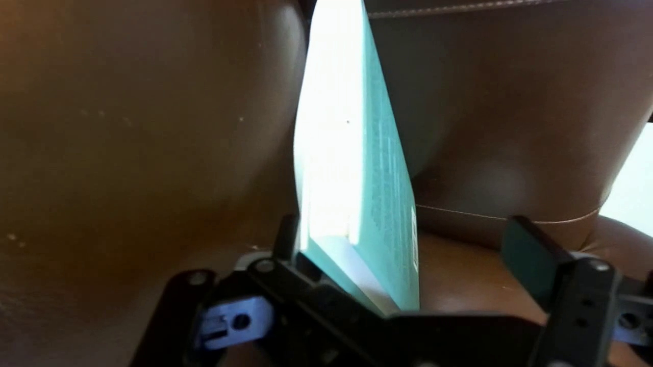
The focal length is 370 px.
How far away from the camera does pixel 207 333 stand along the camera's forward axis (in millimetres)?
100

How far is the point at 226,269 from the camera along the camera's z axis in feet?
0.501

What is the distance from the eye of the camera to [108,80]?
105 millimetres

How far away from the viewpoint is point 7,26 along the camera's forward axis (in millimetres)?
85

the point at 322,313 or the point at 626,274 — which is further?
the point at 626,274

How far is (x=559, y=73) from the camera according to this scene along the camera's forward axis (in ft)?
0.764

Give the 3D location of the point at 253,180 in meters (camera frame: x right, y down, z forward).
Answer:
(-0.033, -0.002, 0.160)

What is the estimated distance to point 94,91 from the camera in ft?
0.335

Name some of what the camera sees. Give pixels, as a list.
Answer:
- book (387,219)

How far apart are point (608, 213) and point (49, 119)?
0.751 m

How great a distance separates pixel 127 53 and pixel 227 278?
73mm

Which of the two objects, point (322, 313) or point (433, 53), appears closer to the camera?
point (322, 313)

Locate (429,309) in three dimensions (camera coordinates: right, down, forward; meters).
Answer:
(0.120, 0.150, 0.451)

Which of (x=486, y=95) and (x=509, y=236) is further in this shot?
(x=486, y=95)

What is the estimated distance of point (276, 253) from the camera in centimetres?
12.4

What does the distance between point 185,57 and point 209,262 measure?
0.075 metres

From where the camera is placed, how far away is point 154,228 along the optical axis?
12.2 centimetres

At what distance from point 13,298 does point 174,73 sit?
0.249 ft
